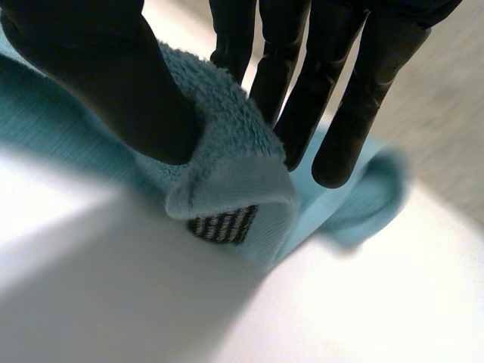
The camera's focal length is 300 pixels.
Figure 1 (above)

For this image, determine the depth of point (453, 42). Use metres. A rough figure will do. 0.53 meters
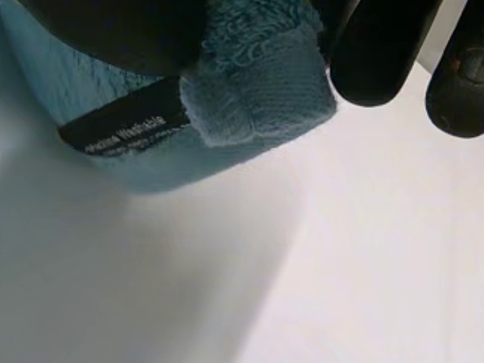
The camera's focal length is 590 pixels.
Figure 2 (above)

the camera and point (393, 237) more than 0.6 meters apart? no
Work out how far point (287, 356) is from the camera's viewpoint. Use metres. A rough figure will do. 0.24 meters
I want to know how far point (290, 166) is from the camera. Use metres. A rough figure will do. 0.33 meters
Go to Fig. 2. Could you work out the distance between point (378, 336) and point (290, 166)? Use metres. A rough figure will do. 0.10 meters
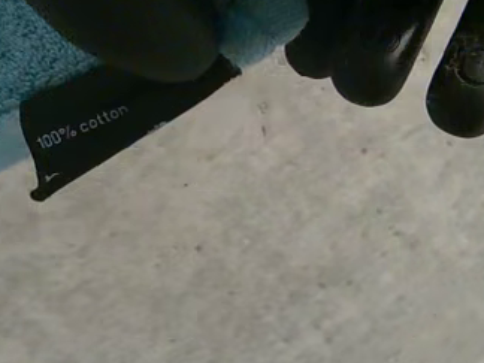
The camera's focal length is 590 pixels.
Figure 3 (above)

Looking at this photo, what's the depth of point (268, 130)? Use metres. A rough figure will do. 0.63 meters
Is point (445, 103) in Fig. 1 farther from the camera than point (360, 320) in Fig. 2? yes
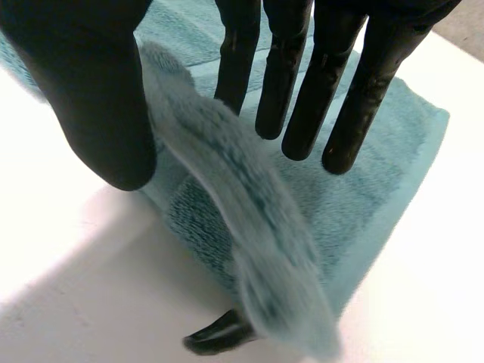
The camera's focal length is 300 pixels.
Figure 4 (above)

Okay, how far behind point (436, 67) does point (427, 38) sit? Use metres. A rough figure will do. 0.08 meters
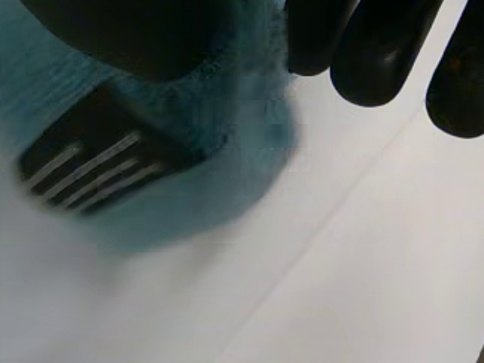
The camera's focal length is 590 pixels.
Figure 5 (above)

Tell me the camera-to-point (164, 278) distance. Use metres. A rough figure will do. 0.24 meters
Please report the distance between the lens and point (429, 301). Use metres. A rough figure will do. 0.33 meters
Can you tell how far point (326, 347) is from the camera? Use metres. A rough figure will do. 0.28 meters
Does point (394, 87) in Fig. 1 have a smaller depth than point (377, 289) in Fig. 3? yes
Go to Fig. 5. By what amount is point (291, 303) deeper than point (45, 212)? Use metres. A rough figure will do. 0.06 meters
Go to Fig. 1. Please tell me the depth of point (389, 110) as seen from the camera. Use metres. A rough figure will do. 0.61 meters
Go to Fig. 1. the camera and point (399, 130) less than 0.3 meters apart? no
